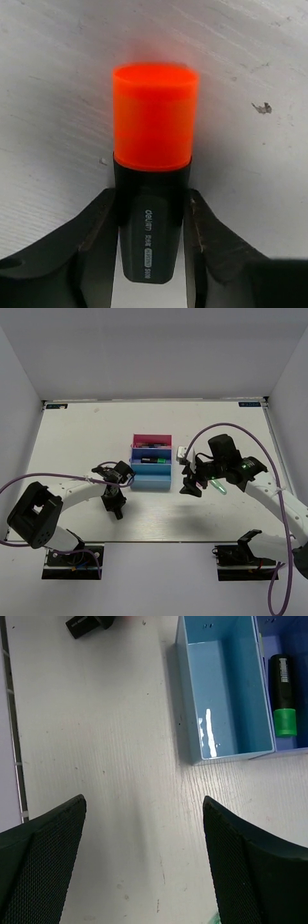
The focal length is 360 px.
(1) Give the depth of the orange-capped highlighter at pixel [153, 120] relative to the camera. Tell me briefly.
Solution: 4.3 inches from the camera.
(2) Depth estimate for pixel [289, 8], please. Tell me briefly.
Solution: Around 4.1 inches.
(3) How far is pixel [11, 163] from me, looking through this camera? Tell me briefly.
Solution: Depth: 5.6 inches.
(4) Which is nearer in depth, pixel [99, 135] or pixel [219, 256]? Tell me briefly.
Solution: It's pixel [219, 256].
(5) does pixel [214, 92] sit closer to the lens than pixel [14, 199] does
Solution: Yes.
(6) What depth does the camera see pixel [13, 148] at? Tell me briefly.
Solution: 5.4 inches.
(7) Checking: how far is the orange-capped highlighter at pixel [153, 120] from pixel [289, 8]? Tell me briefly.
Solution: It's about 2.0 inches.
